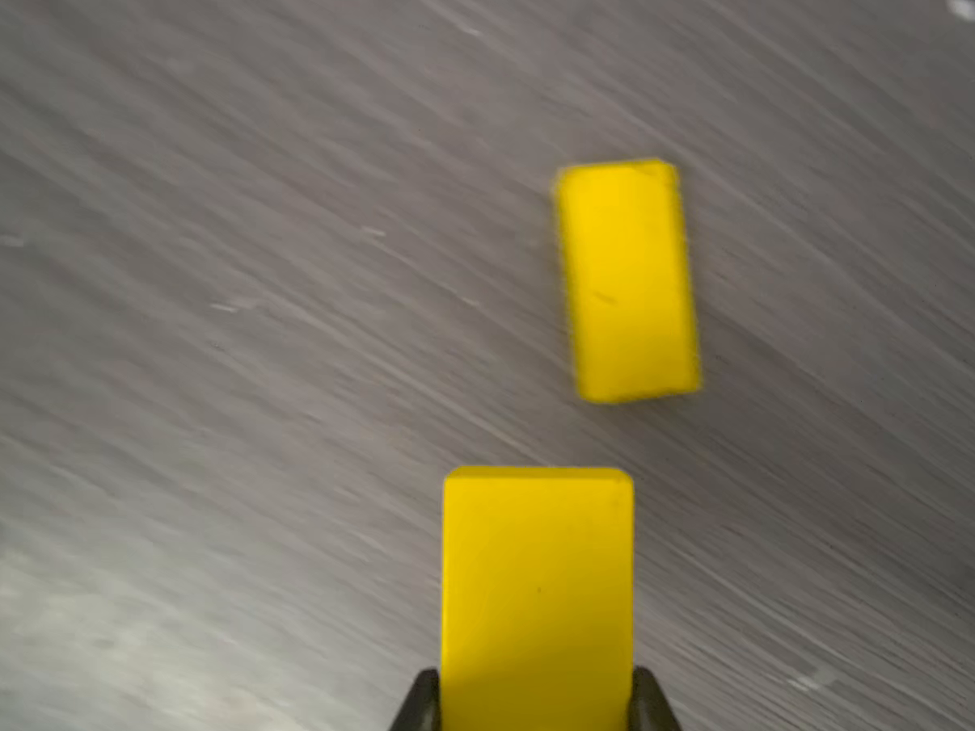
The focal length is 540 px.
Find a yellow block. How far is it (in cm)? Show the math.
Location: (537, 527)
Edges: (441, 666), (631, 667)
Size in pixels = √((631 − 441)² + (667 − 666)²) = 190 px
True size ≈ 2.8 cm
Depth = focal length × true size / size in pixels = 540 × 2.8 / 190 = 8.0 cm
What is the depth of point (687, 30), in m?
0.168
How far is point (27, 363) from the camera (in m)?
0.145
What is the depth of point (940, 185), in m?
0.177
